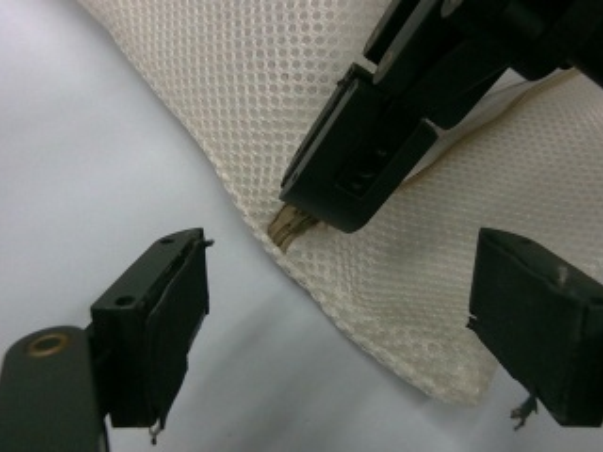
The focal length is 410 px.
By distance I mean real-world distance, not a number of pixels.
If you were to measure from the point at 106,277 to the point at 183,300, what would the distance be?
71 millimetres

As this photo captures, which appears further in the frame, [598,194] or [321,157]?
[598,194]

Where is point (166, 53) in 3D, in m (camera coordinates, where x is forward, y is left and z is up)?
(0.166, 0.055, 0.070)

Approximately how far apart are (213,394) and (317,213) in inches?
2.38

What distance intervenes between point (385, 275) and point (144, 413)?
0.096 metres

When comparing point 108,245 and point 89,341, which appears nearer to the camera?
point 89,341

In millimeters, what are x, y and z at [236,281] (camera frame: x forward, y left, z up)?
(139, 22, -19)

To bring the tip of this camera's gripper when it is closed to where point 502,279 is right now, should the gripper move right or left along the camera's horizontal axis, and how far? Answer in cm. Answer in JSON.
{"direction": "right", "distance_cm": 3.0}

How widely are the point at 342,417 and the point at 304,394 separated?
0.041ft

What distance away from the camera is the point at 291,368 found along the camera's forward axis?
125 mm

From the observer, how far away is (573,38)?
0.073 m

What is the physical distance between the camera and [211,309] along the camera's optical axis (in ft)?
0.436

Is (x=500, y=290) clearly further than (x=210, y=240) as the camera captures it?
No

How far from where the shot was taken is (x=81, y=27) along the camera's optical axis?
0.212 metres

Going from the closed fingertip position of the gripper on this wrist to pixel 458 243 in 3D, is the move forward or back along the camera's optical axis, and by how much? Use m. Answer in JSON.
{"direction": "forward", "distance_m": 0.037}

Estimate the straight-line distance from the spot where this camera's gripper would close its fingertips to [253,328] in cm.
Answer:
4.1

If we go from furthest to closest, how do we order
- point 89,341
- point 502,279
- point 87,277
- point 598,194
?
point 598,194 → point 87,277 → point 502,279 → point 89,341

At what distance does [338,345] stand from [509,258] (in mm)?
65

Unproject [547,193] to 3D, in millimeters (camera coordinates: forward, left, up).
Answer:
(169, -103, 14)

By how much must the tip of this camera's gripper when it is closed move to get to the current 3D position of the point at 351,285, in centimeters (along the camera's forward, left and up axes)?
(2.6, -0.5, -1.3)

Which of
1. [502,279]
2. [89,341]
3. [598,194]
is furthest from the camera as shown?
[598,194]

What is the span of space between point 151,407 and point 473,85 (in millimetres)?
85

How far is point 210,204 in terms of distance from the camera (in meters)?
0.157

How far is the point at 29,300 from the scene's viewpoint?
0.129 m

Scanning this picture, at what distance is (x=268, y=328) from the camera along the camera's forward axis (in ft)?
0.431

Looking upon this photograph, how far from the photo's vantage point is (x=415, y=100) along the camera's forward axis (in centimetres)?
8.8

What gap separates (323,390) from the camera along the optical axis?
0.400 feet
